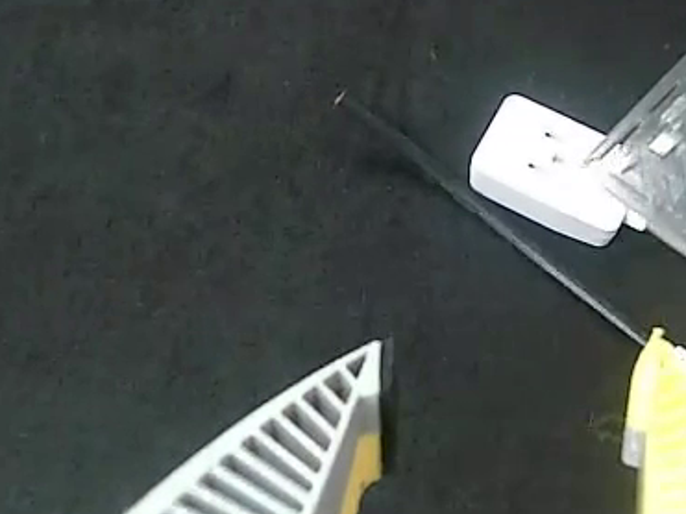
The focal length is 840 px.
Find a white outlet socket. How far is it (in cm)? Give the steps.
Position in the image: (539, 163)
Edge pixels: (532, 221), (579, 123)
Apparent size = sqrt((579 - 532)**2 + (221 - 123)**2) = 109 px
Physical size ~ 3.4 cm
Depth = focal length * physical size / apparent size = 840 * 3.4 / 109 = 26.2 cm
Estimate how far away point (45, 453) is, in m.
0.24
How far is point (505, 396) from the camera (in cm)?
24.9
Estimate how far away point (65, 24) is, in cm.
29.4
